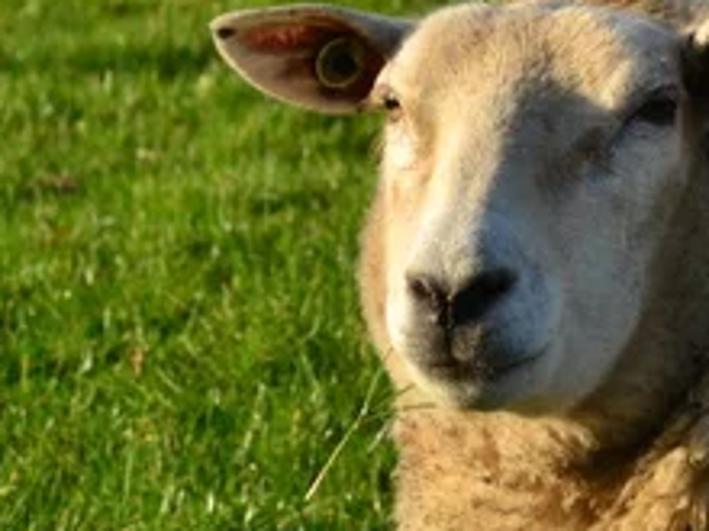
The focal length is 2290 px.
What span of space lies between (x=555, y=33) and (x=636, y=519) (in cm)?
65

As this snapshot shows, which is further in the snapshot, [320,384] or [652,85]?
[320,384]

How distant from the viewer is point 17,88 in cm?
810

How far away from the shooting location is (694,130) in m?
3.11

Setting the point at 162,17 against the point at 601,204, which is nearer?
the point at 601,204

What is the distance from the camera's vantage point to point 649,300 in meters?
3.01

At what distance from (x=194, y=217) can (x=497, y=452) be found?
334cm

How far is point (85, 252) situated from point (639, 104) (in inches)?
130

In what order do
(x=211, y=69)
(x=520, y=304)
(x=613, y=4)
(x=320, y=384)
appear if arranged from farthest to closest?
(x=211, y=69)
(x=320, y=384)
(x=613, y=4)
(x=520, y=304)

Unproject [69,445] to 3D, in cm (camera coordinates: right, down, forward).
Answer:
(-58, 37, 476)

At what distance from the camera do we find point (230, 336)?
5.32 meters

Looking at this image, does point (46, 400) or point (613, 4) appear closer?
point (613, 4)

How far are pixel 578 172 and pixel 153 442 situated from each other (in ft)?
6.39

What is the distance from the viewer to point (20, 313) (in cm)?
561

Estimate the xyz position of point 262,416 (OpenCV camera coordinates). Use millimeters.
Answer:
(-189, 315, 4822)

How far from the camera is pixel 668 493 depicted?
9.75 ft

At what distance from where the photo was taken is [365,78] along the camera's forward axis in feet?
11.2

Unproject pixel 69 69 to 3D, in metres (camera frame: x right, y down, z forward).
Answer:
(-1.03, -0.72, 8.48)

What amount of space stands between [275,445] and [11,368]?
34.9 inches

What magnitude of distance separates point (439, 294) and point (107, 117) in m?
5.18

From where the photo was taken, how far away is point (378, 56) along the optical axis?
3.38 metres

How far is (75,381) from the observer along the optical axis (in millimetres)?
5135

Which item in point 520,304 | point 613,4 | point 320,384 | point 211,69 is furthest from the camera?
point 211,69
